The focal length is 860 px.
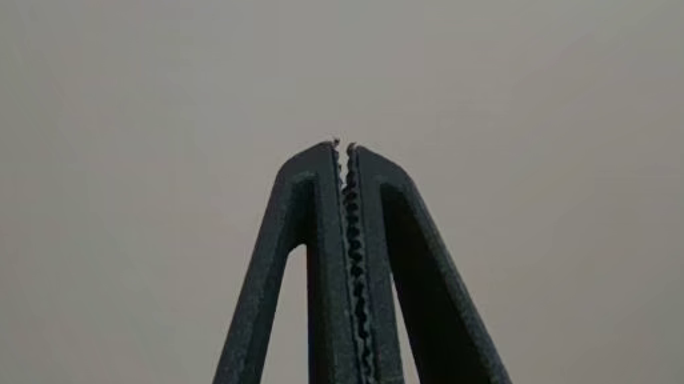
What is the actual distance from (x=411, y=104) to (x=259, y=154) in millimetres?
95

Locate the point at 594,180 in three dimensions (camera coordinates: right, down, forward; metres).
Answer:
(0.156, -0.007, 0.559)

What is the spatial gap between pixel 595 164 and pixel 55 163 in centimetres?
33.3

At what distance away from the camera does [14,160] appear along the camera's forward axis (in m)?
0.508

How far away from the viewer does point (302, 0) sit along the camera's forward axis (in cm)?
47.1

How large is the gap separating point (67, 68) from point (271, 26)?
0.388 ft

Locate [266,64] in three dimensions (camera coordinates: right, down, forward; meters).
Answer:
(-0.044, -0.072, 0.489)

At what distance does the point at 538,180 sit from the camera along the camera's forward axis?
55.5cm

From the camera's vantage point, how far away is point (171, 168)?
0.523m

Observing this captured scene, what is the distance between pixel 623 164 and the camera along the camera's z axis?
0.553m

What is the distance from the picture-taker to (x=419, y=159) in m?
0.538

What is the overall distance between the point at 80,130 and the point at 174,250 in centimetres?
10.5

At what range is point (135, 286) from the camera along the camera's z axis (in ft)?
1.883

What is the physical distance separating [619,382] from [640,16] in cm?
30.3

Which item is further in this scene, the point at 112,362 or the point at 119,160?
the point at 112,362

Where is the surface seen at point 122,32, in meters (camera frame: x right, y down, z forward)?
(-0.122, -0.088, 0.469)

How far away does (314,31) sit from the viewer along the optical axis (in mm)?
482

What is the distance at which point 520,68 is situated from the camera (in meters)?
0.508

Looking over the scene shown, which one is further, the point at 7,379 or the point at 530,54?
the point at 7,379

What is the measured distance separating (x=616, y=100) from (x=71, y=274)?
36.1 cm

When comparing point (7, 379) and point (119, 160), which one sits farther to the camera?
point (7, 379)
